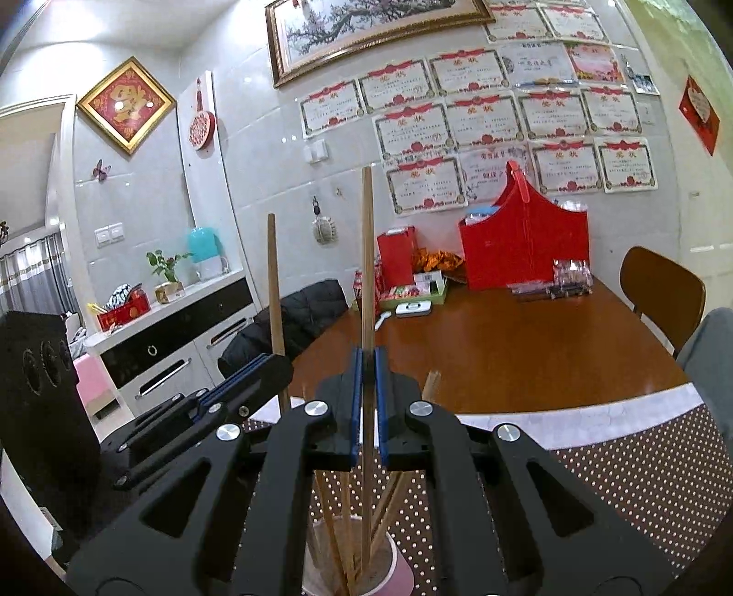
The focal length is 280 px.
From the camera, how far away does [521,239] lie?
70.4 cm

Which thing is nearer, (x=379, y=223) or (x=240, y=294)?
(x=379, y=223)

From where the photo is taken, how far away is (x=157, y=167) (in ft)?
3.762

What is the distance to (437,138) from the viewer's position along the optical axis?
872 millimetres

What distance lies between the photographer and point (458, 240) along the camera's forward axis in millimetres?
968

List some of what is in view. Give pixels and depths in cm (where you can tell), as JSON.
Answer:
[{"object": "brown dotted placemat", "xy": [619, 482]}, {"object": "wooden table", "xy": [504, 349], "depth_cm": 49.3}, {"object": "red basket", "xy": [522, 248], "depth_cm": 71.1}, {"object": "wooden chair", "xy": [660, 289]}]

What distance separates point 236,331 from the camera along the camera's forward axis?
1.270 meters

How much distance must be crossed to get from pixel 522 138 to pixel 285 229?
40.79 inches

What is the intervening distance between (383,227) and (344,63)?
2.301 ft

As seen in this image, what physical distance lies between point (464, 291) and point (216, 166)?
131.2cm

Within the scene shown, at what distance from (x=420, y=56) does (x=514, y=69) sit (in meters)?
0.343

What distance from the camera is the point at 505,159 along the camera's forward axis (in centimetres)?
81.0

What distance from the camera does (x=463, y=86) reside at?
76.6 cm

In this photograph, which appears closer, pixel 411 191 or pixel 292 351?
pixel 292 351

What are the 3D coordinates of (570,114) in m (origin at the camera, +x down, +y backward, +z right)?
(-0.580, -0.654, 0.696)

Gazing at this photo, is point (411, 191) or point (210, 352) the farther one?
point (210, 352)

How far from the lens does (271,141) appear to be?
1099mm

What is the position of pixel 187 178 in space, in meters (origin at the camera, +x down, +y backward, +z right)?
(-0.610, -1.320, -1.058)
